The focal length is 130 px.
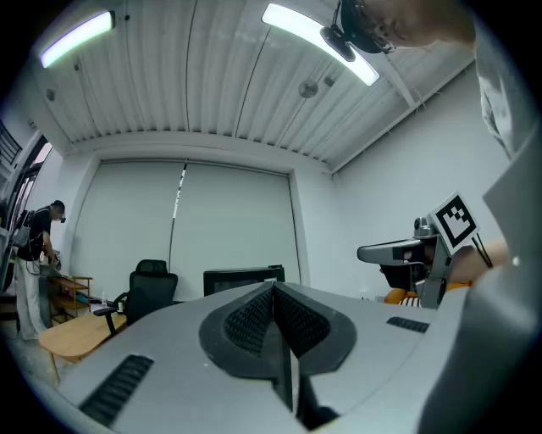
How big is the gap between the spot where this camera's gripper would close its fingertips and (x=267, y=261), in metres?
1.675

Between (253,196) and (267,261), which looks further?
(253,196)

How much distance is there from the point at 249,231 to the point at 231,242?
27.9cm

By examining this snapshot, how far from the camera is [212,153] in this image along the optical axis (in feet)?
5.490

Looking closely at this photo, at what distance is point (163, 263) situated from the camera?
1035mm

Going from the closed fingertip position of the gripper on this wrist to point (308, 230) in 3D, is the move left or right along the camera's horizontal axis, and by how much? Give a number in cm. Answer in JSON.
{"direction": "right", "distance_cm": 55.9}

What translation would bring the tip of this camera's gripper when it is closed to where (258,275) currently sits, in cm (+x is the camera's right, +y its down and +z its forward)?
(-6.3, 22.3, 45.5)

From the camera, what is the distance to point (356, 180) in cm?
207.5

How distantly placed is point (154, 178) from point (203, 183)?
759 millimetres

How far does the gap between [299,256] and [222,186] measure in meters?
1.553

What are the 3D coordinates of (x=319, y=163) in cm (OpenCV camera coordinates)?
(100.0, -109.8, 238.7)

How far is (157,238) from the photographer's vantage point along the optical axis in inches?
49.14

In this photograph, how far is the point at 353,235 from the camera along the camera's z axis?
2.057 meters

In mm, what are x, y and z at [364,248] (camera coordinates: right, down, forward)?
(164, 55, 189)

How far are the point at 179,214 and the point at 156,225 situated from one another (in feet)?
1.073

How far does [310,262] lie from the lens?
168.4 centimetres

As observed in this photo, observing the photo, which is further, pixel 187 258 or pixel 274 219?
pixel 274 219

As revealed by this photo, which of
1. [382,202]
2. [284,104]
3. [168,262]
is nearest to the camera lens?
[168,262]

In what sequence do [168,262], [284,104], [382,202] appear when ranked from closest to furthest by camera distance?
[168,262], [284,104], [382,202]

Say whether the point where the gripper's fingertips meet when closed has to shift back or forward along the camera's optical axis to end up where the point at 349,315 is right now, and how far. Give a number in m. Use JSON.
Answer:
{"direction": "back", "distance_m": 0.054}

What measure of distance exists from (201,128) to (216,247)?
5.737 feet

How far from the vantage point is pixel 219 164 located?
73.60 inches

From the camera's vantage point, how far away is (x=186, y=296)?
46.58 inches

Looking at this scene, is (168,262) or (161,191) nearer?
(168,262)

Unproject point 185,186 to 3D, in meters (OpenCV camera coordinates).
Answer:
(-1.195, -0.438, 1.583)

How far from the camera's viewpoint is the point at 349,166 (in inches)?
87.03

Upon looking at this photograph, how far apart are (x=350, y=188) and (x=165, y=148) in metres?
3.179
